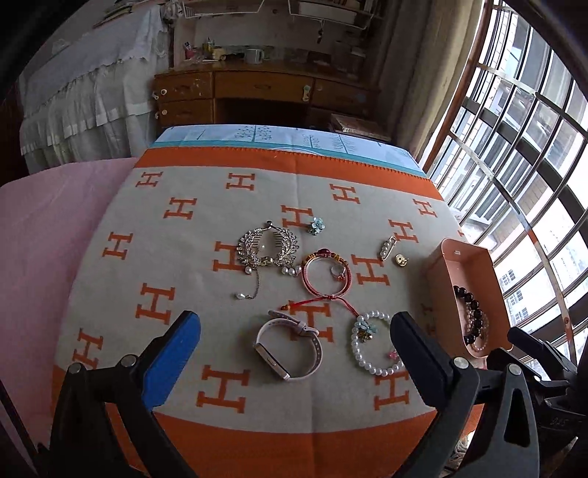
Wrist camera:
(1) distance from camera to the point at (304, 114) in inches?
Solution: 41.9 inches.
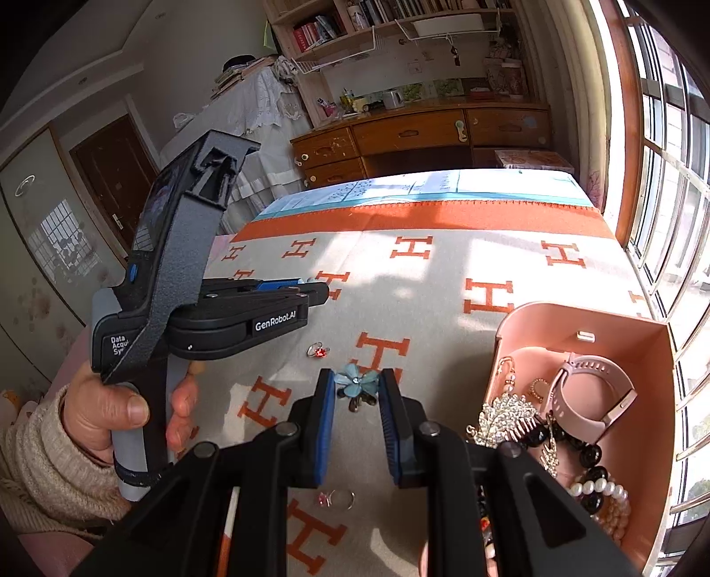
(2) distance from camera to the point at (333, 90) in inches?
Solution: 50.6 inches.
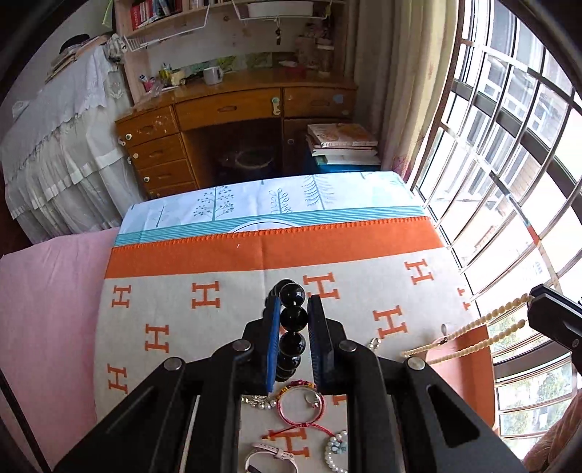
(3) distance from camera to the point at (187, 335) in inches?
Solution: 11.0 inches.
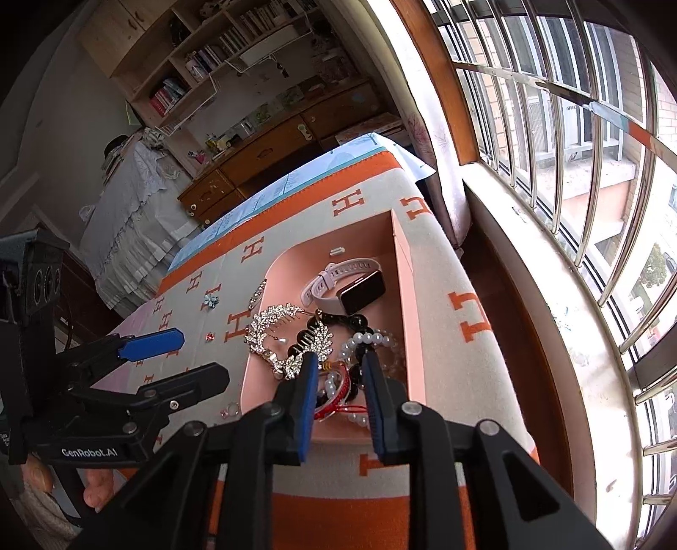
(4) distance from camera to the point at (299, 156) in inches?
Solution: 44.6 inches.
